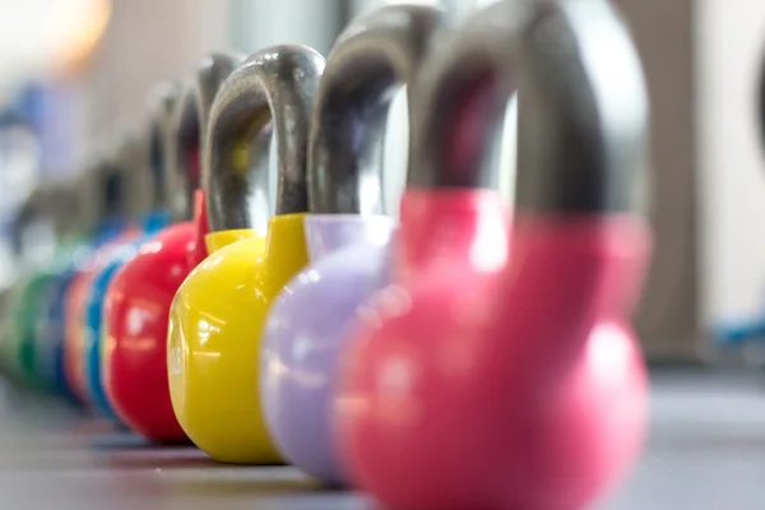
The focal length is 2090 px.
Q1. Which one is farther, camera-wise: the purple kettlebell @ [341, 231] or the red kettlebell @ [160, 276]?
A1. the red kettlebell

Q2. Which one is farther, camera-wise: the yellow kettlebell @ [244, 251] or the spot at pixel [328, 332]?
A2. the yellow kettlebell @ [244, 251]

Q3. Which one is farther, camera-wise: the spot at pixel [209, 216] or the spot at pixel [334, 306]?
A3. the spot at pixel [209, 216]

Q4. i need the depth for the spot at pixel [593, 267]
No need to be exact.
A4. 0.90 meters

